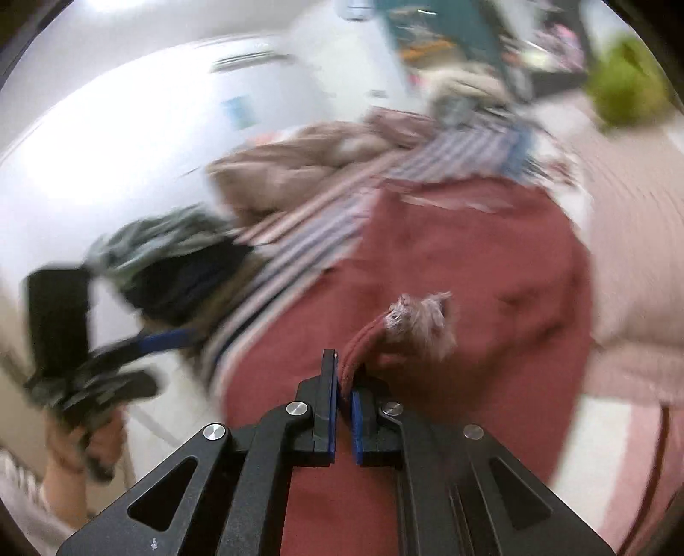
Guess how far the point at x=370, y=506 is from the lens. Roughly 11.7cm.
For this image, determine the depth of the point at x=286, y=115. Roughly 271.5cm from the viewpoint.
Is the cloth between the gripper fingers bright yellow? No, it is reddish.
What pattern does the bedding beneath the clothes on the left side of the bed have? It has stripes in blue, white and reddish tones.
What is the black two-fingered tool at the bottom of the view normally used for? It is used for gripping and picking up objects.
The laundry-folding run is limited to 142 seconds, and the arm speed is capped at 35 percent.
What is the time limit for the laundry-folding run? 142 seconds
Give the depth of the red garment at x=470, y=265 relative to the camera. Close to 23.1cm.
